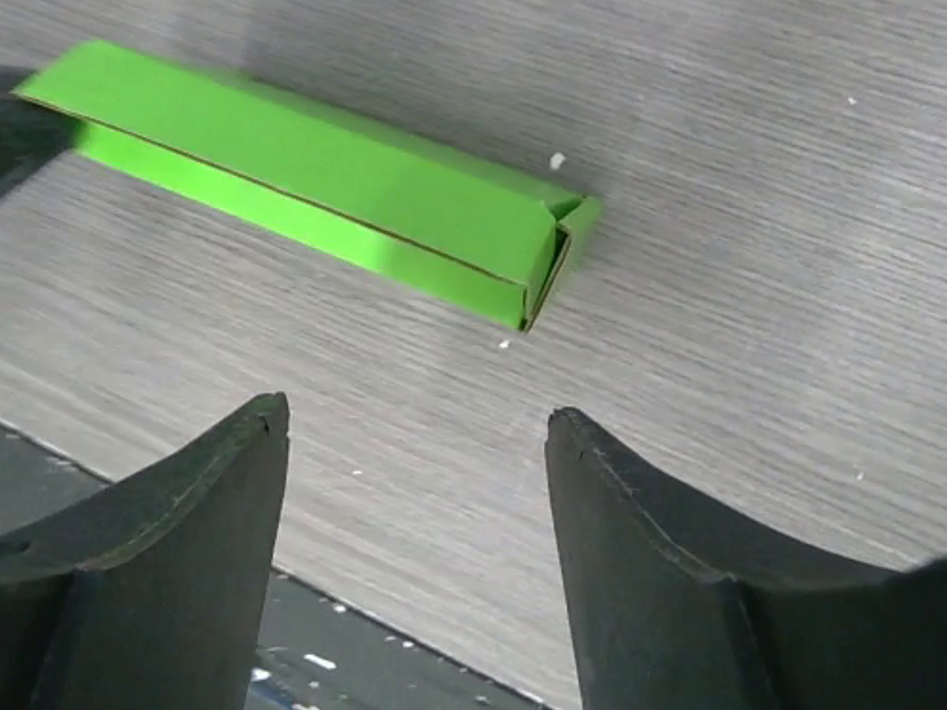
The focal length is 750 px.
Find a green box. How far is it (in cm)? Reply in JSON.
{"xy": [478, 233], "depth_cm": 15.3}
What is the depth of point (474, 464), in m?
0.267
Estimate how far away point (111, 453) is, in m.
0.318
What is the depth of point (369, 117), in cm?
24.5
